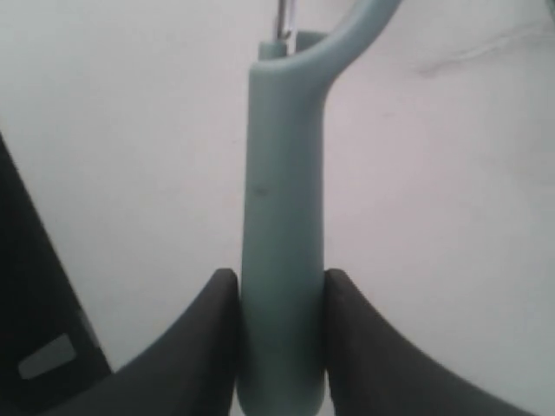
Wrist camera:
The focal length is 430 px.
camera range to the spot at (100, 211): 9 in
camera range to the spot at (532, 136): 9 in
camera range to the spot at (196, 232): 9 in
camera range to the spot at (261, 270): 4 in
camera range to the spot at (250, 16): 9 in
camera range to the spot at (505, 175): 9 in
